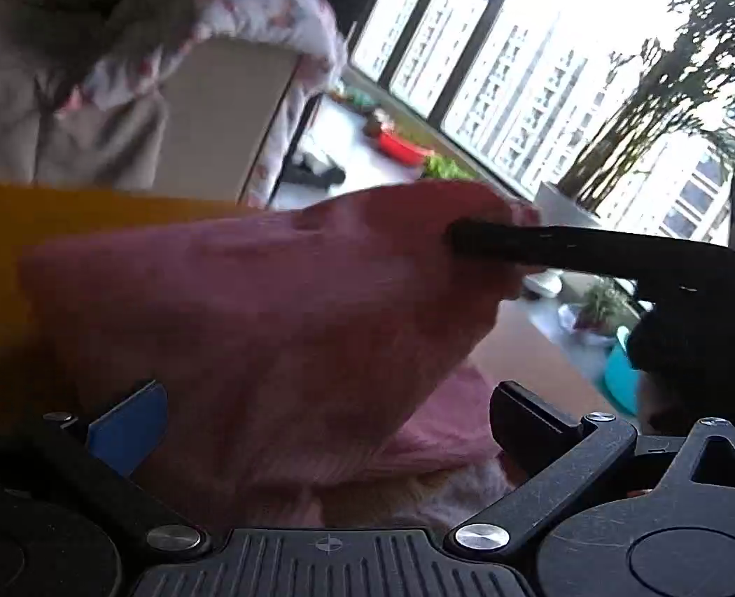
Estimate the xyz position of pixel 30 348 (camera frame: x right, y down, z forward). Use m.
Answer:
(-0.157, 0.026, 0.209)

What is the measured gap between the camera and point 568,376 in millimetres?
450

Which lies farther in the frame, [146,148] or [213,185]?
[213,185]

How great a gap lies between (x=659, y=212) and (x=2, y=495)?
2.306 m

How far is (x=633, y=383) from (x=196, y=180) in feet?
5.012

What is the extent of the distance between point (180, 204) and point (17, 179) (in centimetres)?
54.4

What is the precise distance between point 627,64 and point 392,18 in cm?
209.2

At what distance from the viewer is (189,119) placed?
0.806 m

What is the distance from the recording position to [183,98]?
0.771m

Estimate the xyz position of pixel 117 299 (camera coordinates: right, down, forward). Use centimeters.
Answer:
(-9.3, 0.2, 18.2)

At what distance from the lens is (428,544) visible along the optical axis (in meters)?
0.064

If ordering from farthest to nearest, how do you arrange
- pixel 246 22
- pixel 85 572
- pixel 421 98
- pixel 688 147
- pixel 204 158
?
pixel 421 98
pixel 688 147
pixel 204 158
pixel 246 22
pixel 85 572

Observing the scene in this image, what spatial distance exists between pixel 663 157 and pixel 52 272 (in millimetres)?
2235

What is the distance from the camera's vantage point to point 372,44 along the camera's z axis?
3.641 meters

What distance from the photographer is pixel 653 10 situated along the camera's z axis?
175.8cm

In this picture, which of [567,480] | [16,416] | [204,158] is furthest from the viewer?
[204,158]

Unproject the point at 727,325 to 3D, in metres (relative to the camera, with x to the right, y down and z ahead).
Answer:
(0.166, 0.015, 0.200)

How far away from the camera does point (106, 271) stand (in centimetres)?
18.7

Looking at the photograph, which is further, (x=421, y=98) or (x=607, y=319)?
(x=421, y=98)

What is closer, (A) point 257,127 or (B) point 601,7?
(A) point 257,127

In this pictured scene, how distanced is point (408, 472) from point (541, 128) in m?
2.595

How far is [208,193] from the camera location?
93.1cm

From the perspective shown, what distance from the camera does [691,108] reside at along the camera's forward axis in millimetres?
1671
